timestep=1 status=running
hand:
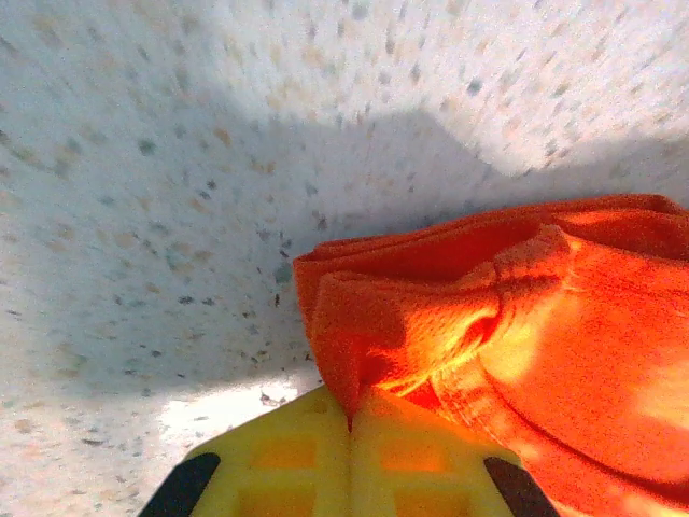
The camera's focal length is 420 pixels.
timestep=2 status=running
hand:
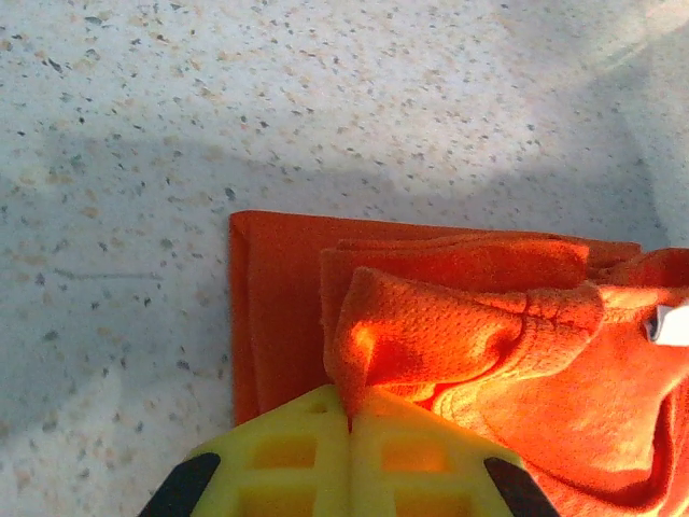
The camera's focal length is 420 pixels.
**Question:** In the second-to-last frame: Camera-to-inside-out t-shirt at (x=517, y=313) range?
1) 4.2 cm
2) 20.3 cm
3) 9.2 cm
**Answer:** 3

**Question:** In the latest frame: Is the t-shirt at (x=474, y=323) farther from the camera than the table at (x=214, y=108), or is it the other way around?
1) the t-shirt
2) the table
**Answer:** 2

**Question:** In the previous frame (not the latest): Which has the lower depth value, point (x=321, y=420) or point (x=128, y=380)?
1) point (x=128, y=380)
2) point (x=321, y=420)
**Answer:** 2

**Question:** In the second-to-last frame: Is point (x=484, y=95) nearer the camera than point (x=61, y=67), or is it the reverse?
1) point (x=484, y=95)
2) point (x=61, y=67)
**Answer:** 2

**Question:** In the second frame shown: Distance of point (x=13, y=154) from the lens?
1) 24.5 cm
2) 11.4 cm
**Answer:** 2

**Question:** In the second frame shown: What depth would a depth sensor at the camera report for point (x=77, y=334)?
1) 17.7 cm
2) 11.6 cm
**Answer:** 2

